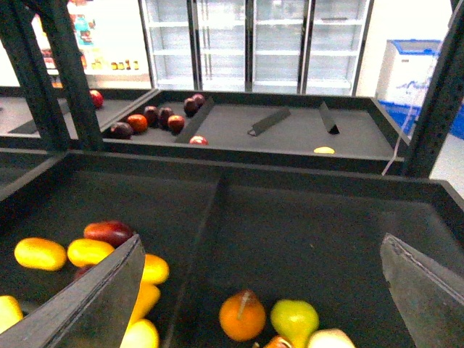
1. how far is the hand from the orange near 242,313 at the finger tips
16.5 inches
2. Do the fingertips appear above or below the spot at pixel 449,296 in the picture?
above
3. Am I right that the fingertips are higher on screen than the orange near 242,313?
yes
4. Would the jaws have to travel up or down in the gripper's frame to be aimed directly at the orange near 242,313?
down
